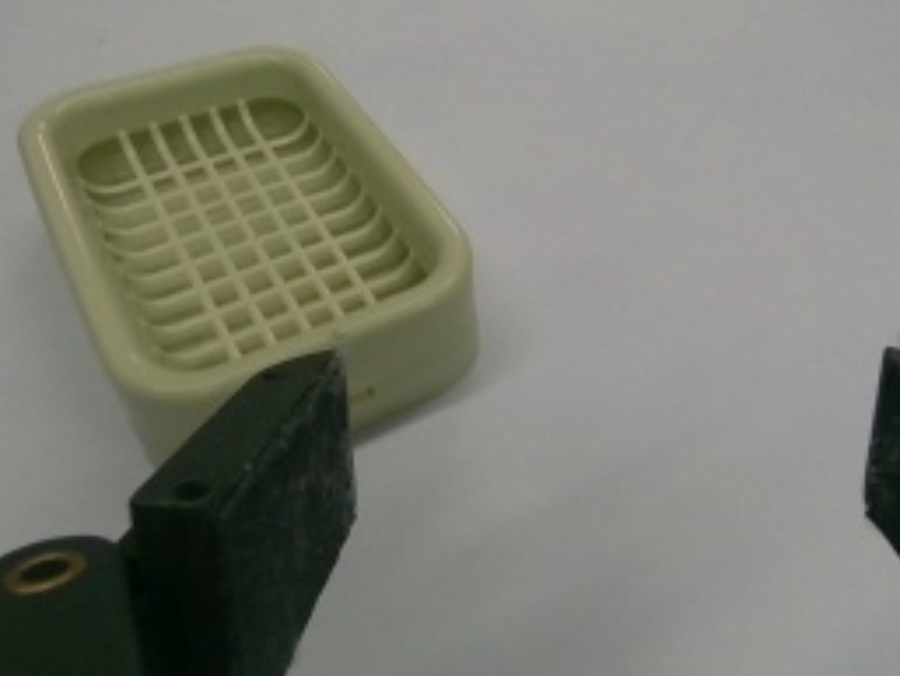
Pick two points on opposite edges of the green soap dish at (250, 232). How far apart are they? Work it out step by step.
Actual size ≈ 8.3 cm
Edge pixels: (86, 315), (419, 175)
Size in the image = √((419 - 86)² + (315 - 175)²) = 361 px
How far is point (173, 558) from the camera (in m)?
0.066
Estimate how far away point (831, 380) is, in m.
0.204
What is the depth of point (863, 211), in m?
0.252
